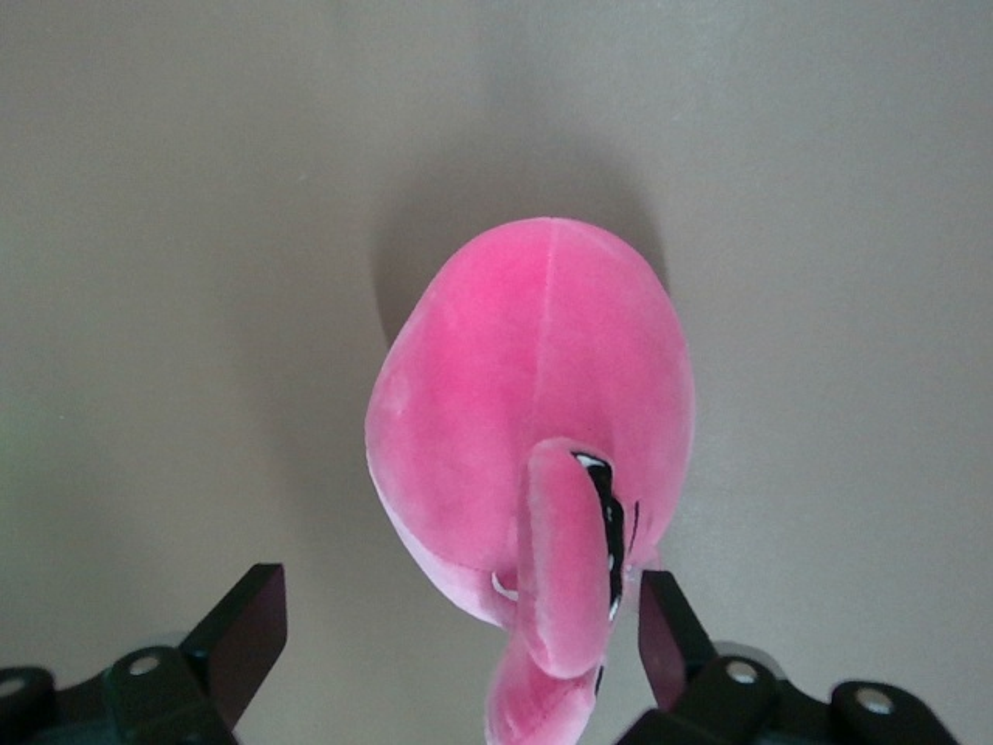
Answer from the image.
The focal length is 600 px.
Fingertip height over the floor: 18.2 cm
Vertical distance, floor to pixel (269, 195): 0.0 cm
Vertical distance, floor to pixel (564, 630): 17.9 cm
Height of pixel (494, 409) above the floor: 12.2 cm
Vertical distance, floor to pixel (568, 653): 18.1 cm
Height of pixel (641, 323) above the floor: 7.7 cm
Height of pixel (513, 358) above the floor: 10.8 cm
